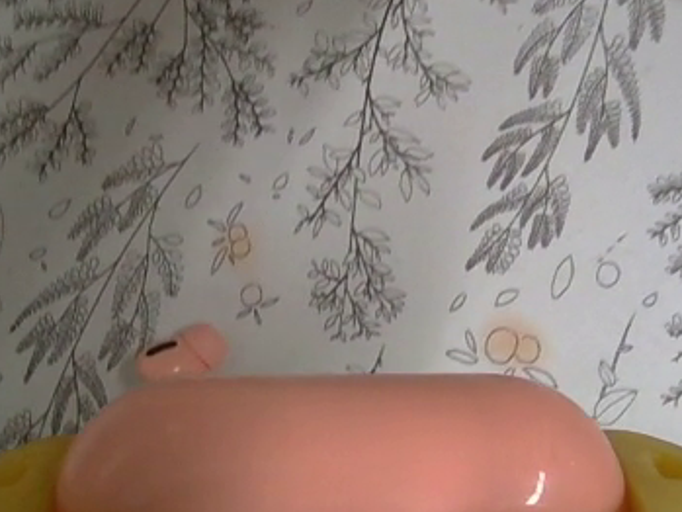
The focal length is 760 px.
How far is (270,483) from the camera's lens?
7.1 cm

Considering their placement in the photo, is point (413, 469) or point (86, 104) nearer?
point (413, 469)

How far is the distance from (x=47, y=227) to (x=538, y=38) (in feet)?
0.47

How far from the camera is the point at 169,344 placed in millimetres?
185

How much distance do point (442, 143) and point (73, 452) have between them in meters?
0.14

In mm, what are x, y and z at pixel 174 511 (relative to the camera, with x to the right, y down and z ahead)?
(-15, 23, 70)

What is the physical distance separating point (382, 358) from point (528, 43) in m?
0.09

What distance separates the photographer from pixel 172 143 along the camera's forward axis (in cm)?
20.5

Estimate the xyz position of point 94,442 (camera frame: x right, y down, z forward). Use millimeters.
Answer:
(-24, 18, 75)

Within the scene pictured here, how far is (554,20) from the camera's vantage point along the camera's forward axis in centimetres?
20.3

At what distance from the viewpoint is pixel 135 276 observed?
7.87 inches

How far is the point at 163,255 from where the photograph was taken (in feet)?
0.66

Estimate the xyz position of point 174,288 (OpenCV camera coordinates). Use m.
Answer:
(-0.043, 0.008, 0.199)

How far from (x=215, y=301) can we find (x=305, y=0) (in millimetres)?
87

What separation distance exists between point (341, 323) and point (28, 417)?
3.30 inches

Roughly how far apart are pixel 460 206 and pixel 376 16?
5.8 centimetres

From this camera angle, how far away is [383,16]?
0.21 m

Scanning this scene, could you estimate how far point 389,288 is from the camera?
0.642 ft

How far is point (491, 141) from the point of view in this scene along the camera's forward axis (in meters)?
0.20

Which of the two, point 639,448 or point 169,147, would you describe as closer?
point 639,448
